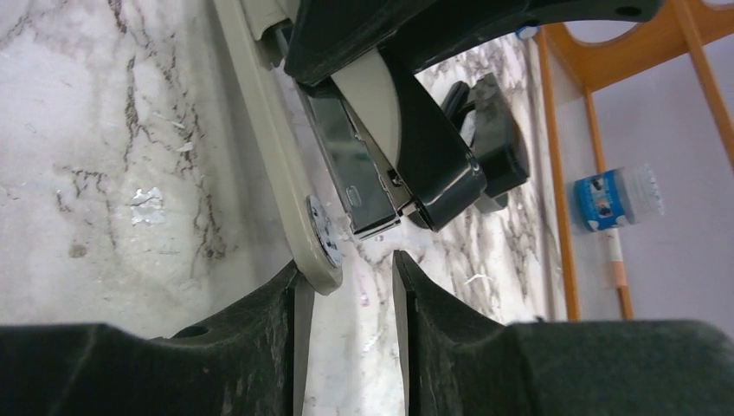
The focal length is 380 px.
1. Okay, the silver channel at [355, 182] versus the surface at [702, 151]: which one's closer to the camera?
the silver channel at [355, 182]
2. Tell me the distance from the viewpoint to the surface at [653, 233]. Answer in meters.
~0.518 meters
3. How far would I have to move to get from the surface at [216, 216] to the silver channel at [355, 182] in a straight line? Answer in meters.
~0.062 meters
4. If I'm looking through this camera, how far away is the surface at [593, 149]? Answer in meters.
~0.552 meters
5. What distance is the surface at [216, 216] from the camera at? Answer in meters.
~0.153 meters
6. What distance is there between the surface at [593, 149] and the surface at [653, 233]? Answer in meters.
~0.142 meters
